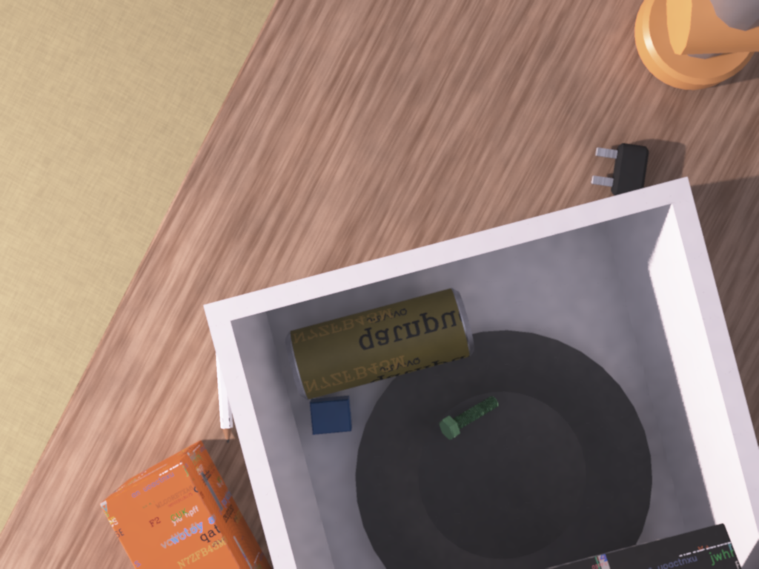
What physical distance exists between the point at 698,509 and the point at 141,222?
120.3cm

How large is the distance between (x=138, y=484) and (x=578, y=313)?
14.10 inches

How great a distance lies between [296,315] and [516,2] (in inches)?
11.80

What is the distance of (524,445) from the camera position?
92.9 centimetres

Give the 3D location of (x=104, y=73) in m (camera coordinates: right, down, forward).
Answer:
(-0.431, -0.331, 1.869)

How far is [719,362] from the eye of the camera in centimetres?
71.5

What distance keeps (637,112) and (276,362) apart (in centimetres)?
34.2

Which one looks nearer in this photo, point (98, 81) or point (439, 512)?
point (439, 512)

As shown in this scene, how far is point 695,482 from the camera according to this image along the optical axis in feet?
2.798

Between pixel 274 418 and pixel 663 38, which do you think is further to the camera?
pixel 663 38

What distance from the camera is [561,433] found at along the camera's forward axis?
92.9 centimetres

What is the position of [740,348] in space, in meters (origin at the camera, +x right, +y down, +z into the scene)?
(0.284, 0.050, 0.935)

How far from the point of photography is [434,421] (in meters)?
0.928

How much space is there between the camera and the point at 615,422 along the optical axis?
920mm

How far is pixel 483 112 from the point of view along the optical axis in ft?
3.058

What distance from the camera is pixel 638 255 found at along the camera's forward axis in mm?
842

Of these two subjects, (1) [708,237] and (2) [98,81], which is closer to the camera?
(1) [708,237]
